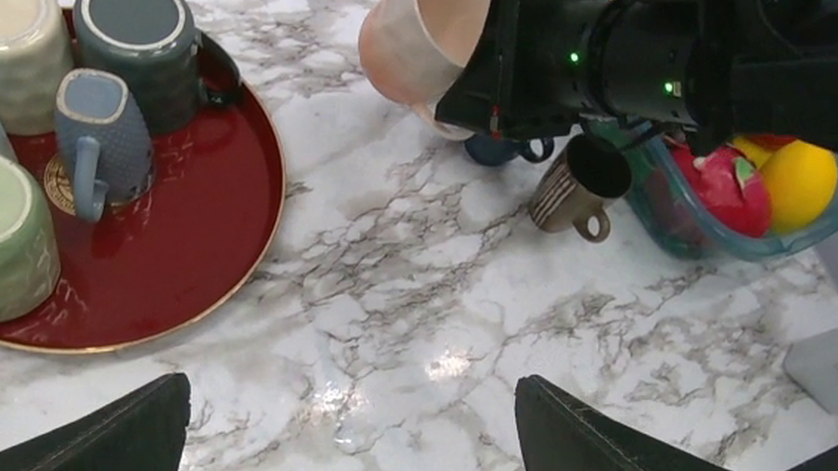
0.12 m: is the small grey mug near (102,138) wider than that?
no
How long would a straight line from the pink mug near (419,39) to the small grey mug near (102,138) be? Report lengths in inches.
8.9 in
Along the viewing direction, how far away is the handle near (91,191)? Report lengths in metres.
0.399 m
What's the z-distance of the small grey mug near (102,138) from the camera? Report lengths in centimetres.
39.1 cm
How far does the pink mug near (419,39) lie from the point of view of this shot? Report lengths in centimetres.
39.4 cm
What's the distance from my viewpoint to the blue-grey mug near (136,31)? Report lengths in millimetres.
414 mm
